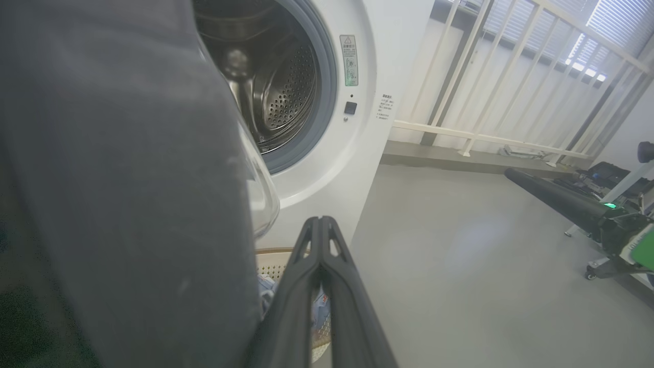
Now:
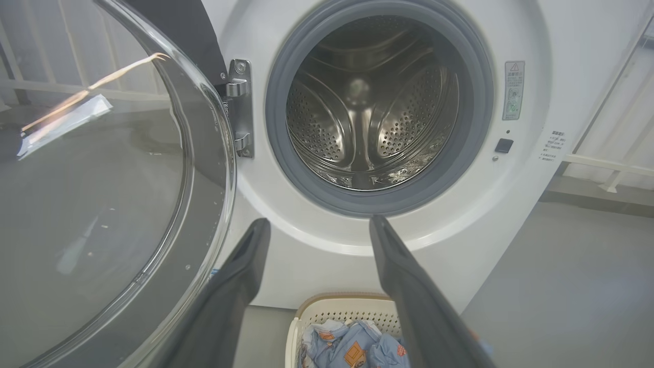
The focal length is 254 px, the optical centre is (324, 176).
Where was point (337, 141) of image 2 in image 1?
hidden
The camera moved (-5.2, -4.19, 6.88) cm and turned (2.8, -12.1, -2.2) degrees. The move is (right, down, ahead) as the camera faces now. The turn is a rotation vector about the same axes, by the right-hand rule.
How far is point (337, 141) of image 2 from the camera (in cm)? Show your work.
Same point in image 1: hidden, so can't triangulate
Depth ≈ 71.9 cm
